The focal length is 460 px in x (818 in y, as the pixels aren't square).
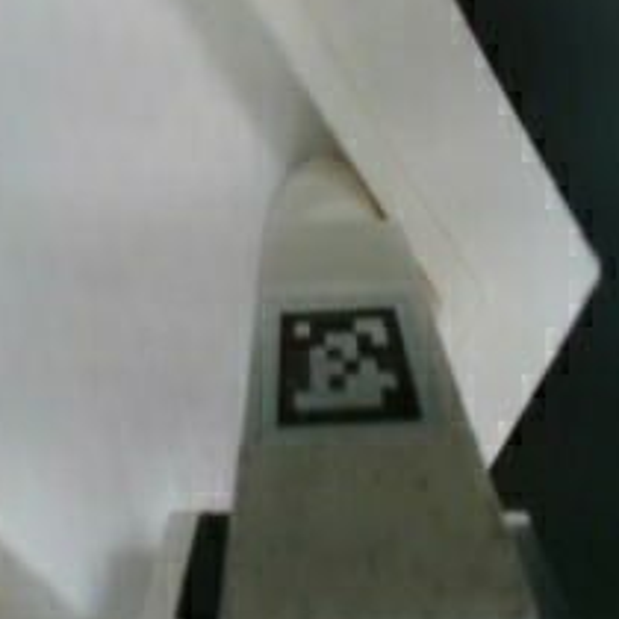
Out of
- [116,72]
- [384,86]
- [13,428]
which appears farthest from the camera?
[13,428]

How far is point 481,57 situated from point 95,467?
12.5 centimetres

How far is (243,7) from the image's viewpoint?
11.6cm

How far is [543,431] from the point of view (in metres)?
0.15

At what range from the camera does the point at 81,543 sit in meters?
0.15

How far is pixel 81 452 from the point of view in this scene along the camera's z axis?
0.14m

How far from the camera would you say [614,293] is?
0.460 ft

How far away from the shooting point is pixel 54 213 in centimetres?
12.7

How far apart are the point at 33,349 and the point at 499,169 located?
0.13 meters

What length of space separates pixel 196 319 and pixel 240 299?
0.52 inches

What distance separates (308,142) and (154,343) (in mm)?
55

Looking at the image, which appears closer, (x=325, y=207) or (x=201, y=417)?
(x=325, y=207)

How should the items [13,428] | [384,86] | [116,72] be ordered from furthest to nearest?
[13,428], [116,72], [384,86]

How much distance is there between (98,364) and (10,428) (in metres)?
0.03

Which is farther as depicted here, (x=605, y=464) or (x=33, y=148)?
(x=605, y=464)

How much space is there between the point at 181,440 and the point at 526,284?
9.9 cm

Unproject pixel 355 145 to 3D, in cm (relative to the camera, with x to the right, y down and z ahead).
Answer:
(1.0, -2.0, 10.0)

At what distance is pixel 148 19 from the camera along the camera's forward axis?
0.383 feet

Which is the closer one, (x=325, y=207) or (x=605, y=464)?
(x=325, y=207)

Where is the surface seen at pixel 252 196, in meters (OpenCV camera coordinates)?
(-0.016, -0.017, 0.127)

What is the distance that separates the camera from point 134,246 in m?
0.13

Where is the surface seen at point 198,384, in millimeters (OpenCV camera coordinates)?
(-33, 13, 138)

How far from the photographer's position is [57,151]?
0.12 meters
